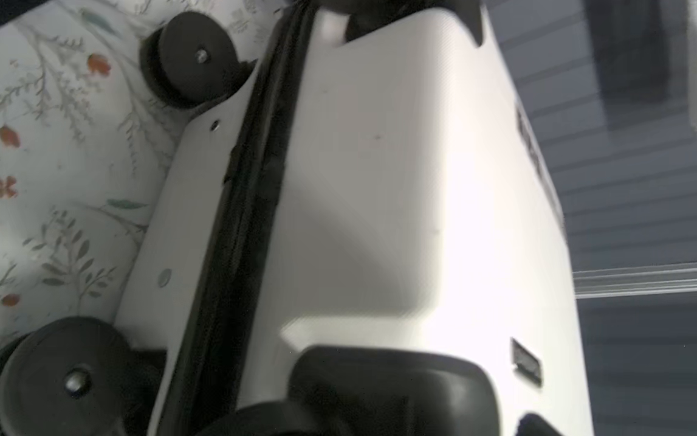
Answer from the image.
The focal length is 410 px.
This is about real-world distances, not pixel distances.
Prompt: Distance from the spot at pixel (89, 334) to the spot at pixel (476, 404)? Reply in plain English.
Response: That's roughly 17.6 cm.

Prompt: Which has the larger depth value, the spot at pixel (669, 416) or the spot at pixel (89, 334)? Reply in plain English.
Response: The spot at pixel (669, 416), by depth.

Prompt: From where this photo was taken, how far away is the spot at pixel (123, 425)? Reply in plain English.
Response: Estimated at 19.2 cm.

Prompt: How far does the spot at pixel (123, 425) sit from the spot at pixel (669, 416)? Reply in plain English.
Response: Around 81.4 cm, point to point.

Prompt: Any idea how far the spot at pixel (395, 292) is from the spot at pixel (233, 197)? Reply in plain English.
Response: Somewhere around 9.9 cm.

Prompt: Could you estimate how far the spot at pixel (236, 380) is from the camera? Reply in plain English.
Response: 16.6 cm or so.

